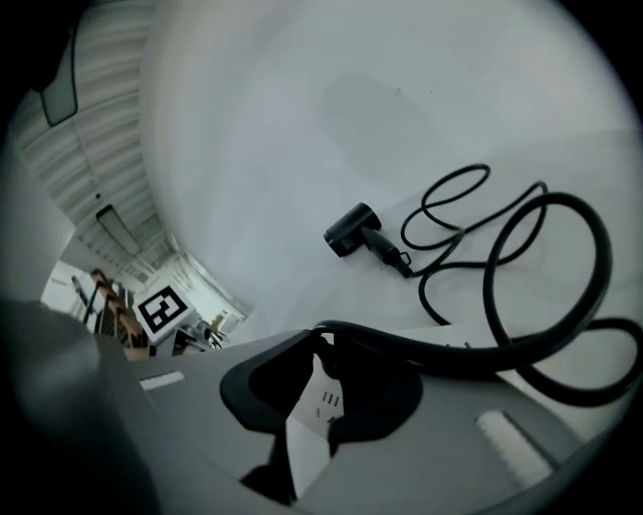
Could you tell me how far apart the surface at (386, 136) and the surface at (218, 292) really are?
350.0 centimeters.
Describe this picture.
A wide-angle view past a grey gripper shows a black hair dryer with a looping cord on a pale surface, with a black-and-white square marker and a room in the background.
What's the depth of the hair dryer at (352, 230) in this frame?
29.9 centimeters.
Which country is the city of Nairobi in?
Nairobi is in Kenya.
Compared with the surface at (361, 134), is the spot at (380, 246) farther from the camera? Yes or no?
No.
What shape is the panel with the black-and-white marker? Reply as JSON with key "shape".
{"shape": "square"}
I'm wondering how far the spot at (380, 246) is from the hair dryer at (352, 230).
9.6 centimeters.
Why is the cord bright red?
The cord isn't red; it's black.
